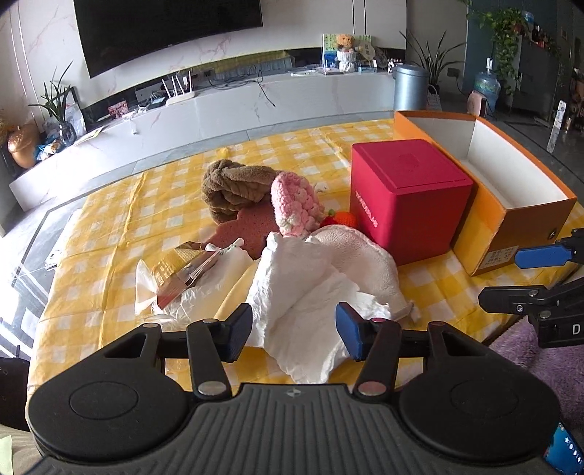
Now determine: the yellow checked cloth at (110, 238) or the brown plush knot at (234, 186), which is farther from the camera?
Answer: The yellow checked cloth is farther.
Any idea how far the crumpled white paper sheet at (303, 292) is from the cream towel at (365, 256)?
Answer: Looks like 8.6 cm.
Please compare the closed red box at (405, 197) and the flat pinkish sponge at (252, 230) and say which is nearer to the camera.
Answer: Looks like the closed red box.
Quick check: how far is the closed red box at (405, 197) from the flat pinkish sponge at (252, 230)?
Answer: Somewhere around 19.4 cm.
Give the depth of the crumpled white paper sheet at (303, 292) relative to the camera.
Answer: 28.3 cm, roughly.
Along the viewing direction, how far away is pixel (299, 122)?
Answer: About 168.6 cm.
